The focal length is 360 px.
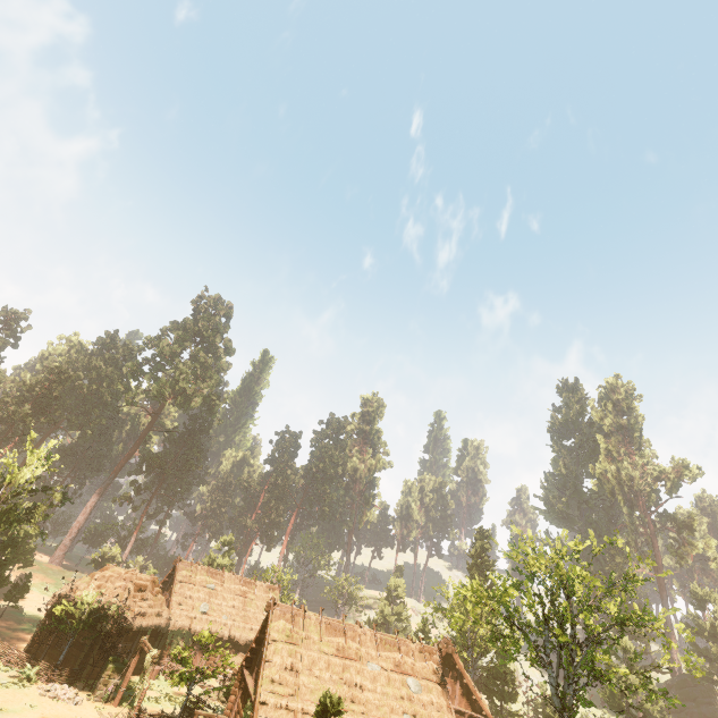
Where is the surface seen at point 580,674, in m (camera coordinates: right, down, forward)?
(12.47, 17.82, 20.56)

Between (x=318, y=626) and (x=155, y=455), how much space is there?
52.1 metres

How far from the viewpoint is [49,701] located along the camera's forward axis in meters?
21.3

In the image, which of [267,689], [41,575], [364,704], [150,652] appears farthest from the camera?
[41,575]

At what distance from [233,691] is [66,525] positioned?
6985 cm

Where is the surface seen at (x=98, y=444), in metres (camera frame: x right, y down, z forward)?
(-48.48, 15.88, 67.11)

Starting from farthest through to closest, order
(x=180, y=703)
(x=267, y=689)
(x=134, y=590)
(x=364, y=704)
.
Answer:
(x=134, y=590) > (x=180, y=703) > (x=364, y=704) > (x=267, y=689)

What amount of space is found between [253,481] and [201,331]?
33839 mm

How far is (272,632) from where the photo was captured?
71.2ft

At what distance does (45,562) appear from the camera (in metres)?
54.9

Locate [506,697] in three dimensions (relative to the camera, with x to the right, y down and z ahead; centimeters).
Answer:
(1714, 3943, 4238)

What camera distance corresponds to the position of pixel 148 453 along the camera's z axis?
6321 centimetres

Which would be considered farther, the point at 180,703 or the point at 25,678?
the point at 180,703

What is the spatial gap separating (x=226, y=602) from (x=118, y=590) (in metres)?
11.9

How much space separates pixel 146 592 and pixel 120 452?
55467mm

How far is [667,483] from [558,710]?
68825mm

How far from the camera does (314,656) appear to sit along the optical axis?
2149cm

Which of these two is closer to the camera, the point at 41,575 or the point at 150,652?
the point at 150,652

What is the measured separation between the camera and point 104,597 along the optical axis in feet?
92.6

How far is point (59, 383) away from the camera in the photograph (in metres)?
57.8

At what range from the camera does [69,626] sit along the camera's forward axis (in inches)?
987

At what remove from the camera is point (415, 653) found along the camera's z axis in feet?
81.0

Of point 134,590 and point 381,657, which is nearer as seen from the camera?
point 381,657
